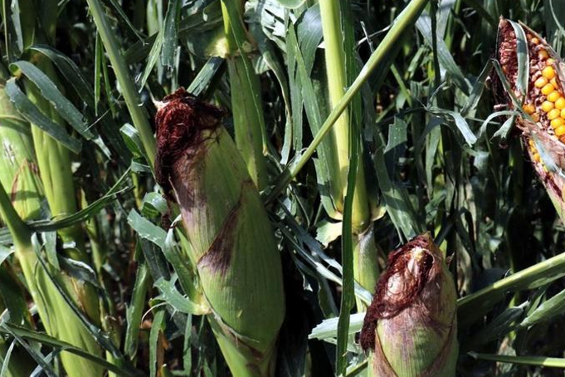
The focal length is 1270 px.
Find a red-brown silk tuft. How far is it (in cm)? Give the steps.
Pixel: (401, 297)
Opposite edges: (360, 346), (428, 236)
Size in pixels = sqrt((428 - 360)^2 + (346 - 236)^2) = 129 px
Physical size ≈ 8.2 cm
Distance from the camera = focal length * physical size / size in pixels = 1270 * 8.2 / 129 = 80.7 cm
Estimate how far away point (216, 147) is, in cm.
82.6
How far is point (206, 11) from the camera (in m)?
0.92
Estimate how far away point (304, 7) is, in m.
0.88
